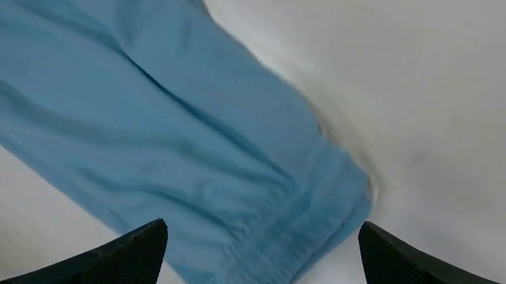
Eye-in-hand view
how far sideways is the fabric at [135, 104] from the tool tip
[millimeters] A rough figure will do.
left: 117 mm
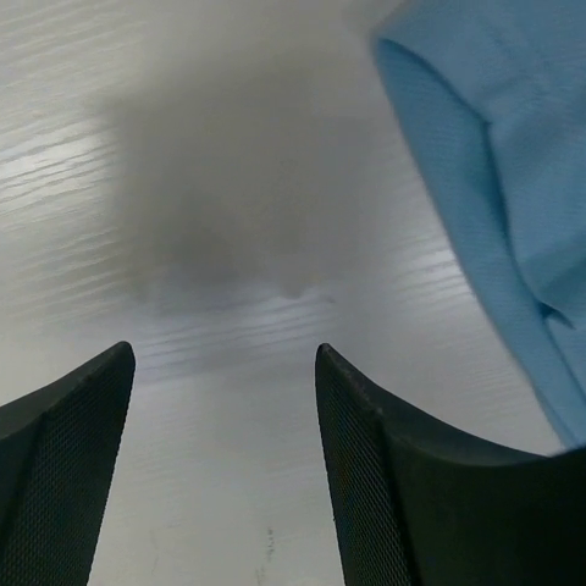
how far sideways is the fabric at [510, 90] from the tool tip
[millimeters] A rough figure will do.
right: 84 mm
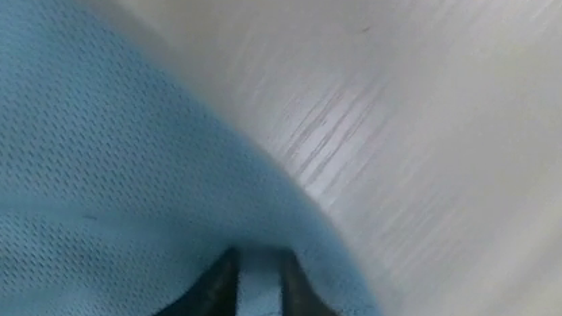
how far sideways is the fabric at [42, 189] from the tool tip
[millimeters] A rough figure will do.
left: 49 mm
